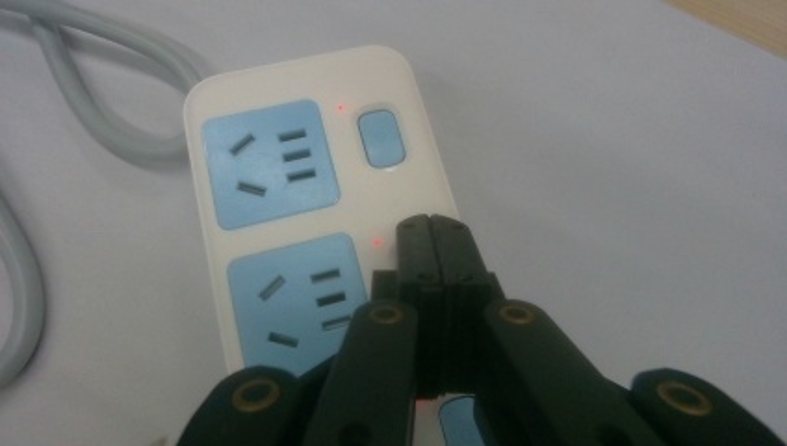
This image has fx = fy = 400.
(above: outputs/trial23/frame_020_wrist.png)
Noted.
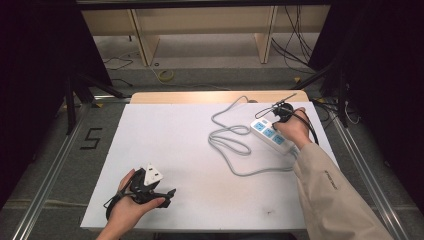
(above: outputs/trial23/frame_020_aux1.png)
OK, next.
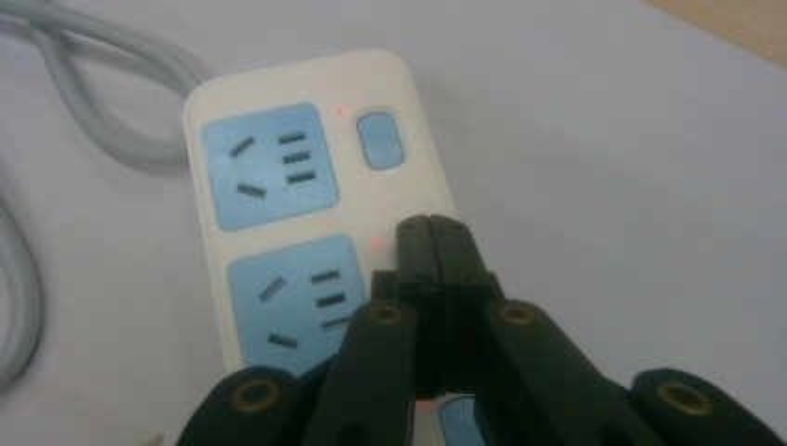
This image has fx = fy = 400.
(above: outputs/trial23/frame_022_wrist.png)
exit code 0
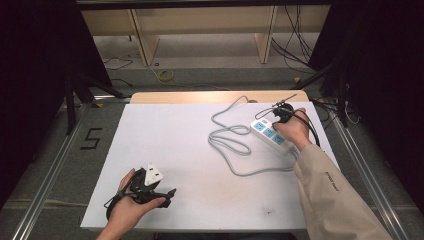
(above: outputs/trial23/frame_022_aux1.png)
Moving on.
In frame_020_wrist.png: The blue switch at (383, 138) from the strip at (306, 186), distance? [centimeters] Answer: 2.7 centimeters.
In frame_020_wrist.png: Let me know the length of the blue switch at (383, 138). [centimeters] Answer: 1.7 centimeters.
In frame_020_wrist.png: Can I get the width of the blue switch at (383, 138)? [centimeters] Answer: 1.2 centimeters.
